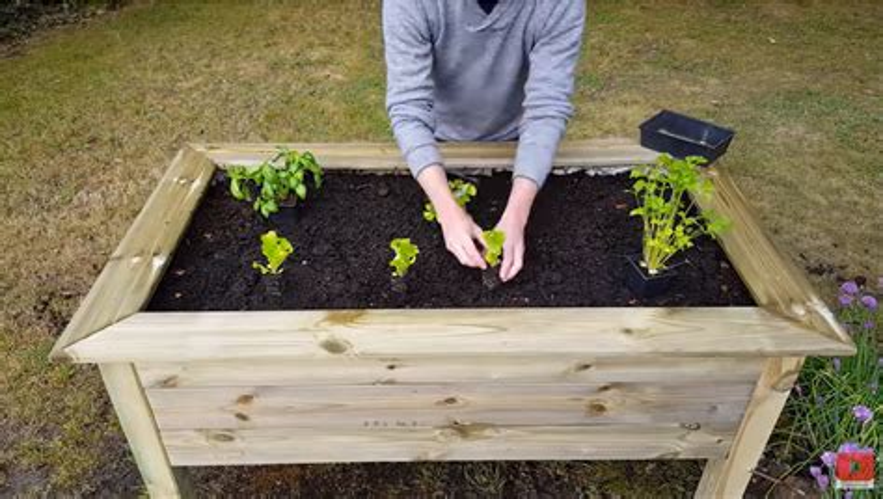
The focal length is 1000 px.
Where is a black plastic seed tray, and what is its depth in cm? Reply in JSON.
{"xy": [684, 136], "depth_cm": 233.7}
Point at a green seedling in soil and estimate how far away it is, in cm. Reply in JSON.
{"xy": [671, 209], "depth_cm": 193.7}
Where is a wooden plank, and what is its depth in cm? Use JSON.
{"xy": [448, 336], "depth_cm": 179.2}
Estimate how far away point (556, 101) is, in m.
2.11
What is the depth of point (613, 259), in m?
2.05
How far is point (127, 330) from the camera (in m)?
1.79
